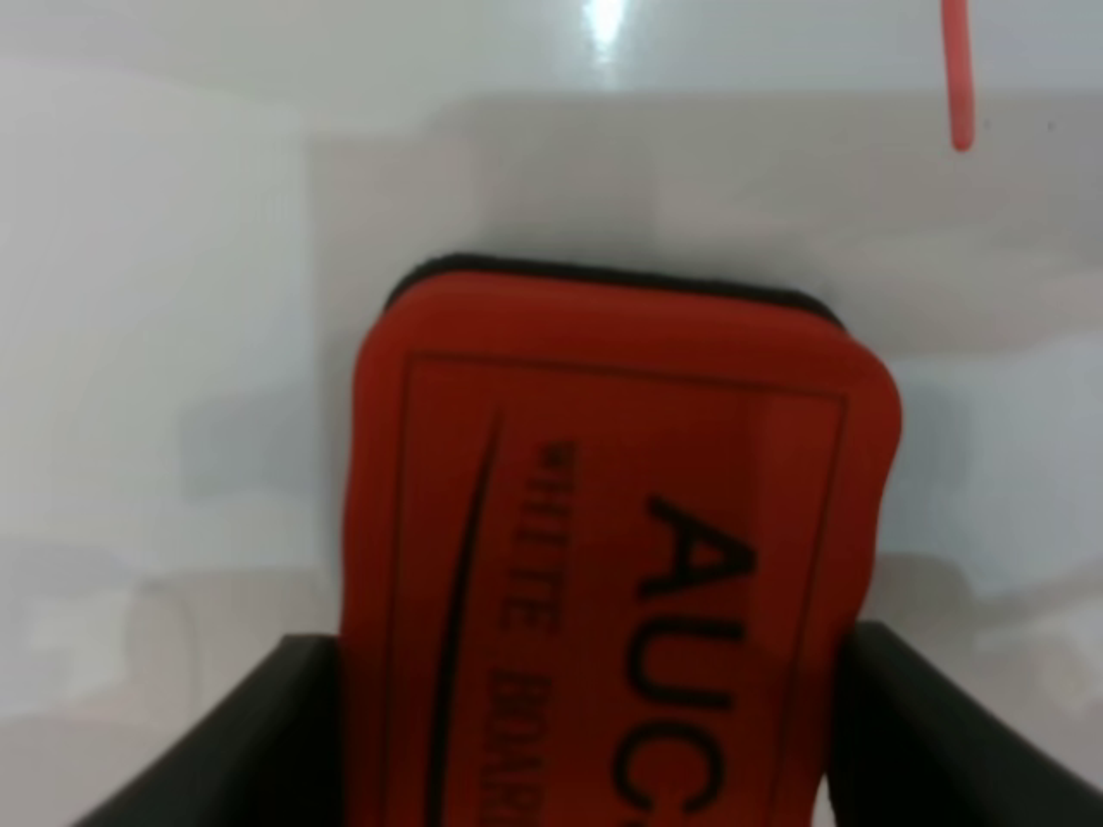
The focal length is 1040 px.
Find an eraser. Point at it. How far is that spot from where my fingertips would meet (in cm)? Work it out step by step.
Where the fingertips would meet: pixel (588, 687), depth ≈ 12.0 cm
Eraser: pixel (621, 571), depth ≈ 10.9 cm
Ahead = object depth - fingertip depth = 10.9 - 12.0 = -1.1 cm
Right of the fingertips ≈ 0.3 cm
Down from the fingertips ≈ -1.5 cm
Straight-line distance = √(ahead² + right² + down²) = √((-1.1)² + 0.3² + (-1.5)²) = 1.9 cm
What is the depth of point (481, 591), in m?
0.109
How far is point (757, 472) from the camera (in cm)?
10.6
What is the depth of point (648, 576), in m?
0.109
